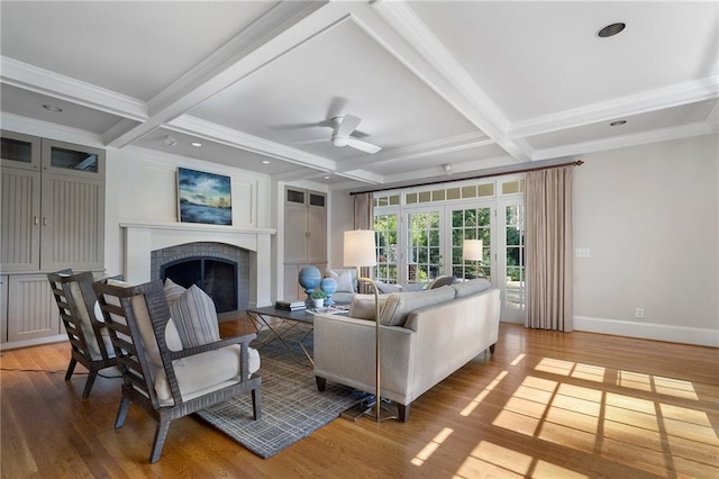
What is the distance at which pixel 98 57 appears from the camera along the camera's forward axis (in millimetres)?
2775

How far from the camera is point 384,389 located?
96.9 inches

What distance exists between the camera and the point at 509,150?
4598mm

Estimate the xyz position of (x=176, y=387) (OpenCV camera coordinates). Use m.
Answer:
(-1.02, 0.82, 1.98)

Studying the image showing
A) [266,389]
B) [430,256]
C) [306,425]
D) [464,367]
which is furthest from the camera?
[430,256]

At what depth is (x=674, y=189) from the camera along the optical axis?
171 inches

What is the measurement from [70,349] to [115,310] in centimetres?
285

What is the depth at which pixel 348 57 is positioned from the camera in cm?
275

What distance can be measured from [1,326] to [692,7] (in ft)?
21.9

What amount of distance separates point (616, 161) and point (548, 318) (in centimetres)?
230

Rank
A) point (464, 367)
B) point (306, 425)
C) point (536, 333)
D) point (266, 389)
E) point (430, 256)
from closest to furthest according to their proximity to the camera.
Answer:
point (306, 425), point (266, 389), point (464, 367), point (536, 333), point (430, 256)

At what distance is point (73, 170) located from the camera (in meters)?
4.36

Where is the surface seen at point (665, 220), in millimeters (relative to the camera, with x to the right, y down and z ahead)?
(3785, -229, 4391)

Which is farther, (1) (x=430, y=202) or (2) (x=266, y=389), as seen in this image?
(1) (x=430, y=202)

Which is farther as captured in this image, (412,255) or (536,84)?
(412,255)

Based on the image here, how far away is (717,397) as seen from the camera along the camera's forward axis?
277 centimetres

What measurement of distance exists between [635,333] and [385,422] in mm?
4014

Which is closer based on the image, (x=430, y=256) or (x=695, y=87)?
(x=695, y=87)

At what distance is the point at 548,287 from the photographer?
5.06 metres

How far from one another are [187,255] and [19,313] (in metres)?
2.04

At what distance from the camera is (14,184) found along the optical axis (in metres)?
3.92

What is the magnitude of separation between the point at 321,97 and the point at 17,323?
4.22 m

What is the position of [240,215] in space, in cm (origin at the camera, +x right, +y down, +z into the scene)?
(-208, -42, 624)
